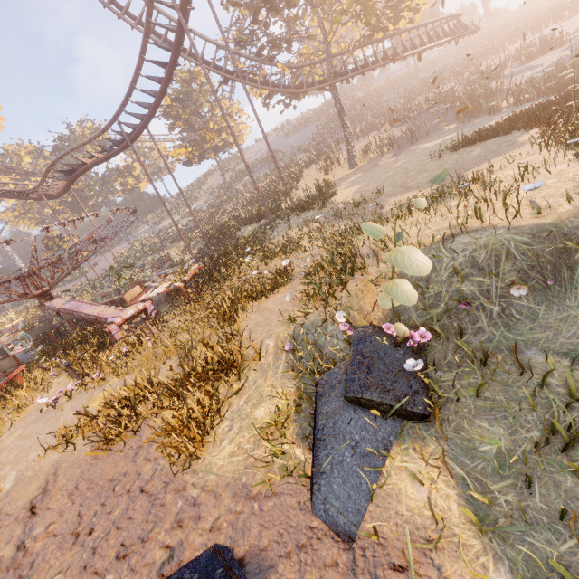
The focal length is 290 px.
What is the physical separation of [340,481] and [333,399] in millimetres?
812

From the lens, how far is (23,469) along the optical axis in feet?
15.9

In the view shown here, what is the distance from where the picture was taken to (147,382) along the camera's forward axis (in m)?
5.53

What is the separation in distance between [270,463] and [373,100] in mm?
58269

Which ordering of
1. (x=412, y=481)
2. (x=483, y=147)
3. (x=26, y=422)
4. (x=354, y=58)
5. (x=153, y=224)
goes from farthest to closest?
(x=153, y=224) > (x=354, y=58) > (x=483, y=147) > (x=26, y=422) > (x=412, y=481)

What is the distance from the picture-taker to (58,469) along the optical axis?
4566 mm

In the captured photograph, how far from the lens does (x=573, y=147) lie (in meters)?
5.40

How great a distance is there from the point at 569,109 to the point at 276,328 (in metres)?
11.7

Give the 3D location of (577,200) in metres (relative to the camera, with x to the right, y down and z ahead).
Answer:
(3.66, -1.13, 3.67)

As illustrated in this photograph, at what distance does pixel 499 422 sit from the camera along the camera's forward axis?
8.80ft

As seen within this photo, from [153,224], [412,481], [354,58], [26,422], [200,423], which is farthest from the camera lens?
[153,224]

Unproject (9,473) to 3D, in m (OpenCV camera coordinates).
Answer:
(-4.72, 3.11, 4.88)

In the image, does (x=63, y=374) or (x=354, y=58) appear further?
(x=354, y=58)

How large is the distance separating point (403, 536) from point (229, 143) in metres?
40.3

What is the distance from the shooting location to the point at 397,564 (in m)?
2.10

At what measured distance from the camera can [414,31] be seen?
139 feet

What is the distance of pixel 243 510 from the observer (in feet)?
9.65

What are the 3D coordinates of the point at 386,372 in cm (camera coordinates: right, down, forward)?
(111, 94, 330)

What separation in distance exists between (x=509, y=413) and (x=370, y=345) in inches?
57.4

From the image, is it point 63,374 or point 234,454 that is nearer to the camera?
point 234,454

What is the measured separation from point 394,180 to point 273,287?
8884mm

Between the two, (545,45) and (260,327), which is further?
(545,45)

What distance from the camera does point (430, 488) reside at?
2.44 metres
